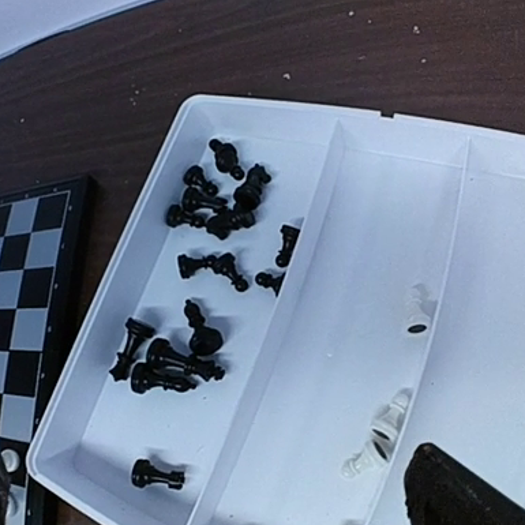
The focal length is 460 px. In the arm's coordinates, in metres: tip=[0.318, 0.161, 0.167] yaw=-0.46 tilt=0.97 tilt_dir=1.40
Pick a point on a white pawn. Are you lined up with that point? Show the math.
White pawn: at (372, 458)
Where the gripper would land if lowered vertically: (322, 467)
Offset right in the picture ≈ 0.027 m
Offset up in the picture ≈ 0.001 m
Picture right, in the arm's axes = (cos(yaw), sin(yaw)) = (cos(-0.46), sin(-0.46)) = (0.896, -0.444)
Picture up, in the arm's axes = (-sin(yaw), cos(yaw)) = (0.444, 0.896)
Move = offset right · picture right + offset up · picture up = 0.027 · (0.896, -0.444) + 0.001 · (0.444, 0.896) = (0.025, -0.011) m
Target = tip + move = (0.318, 0.161) + (0.025, -0.011) = (0.343, 0.150) m
Length of the move = √(0.025² + (-0.011)²) = 0.027 m
Lined up (within 0.02 m)? 0.027 ≥ 0.02, so no
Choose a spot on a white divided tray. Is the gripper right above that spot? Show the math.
White divided tray: at (497, 220)
Where the gripper would land if lowered vertically: (322, 467)
Offset right in the picture ≈ 0.120 m
Offset up in the picture ≈ 0.121 m
Picture right, in the arm's axes = (cos(yaw), sin(yaw)) = (cos(-0.46), sin(-0.46)) = (0.896, -0.444)
Picture up, in the arm's axes = (-sin(yaw), cos(yaw)) = (0.444, 0.896)
Move = offset right · picture right + offset up · picture up = 0.120 · (0.896, -0.444) + 0.121 · (0.444, 0.896) = (0.161, 0.055) m
Target = tip + move = (0.318, 0.161) + (0.161, 0.055) = (0.479, 0.216) m
Length of the move = √(0.161² + 0.055²) = 0.170 m
Lined up (within 0.02 m)? 0.170 ≥ 0.02, so no
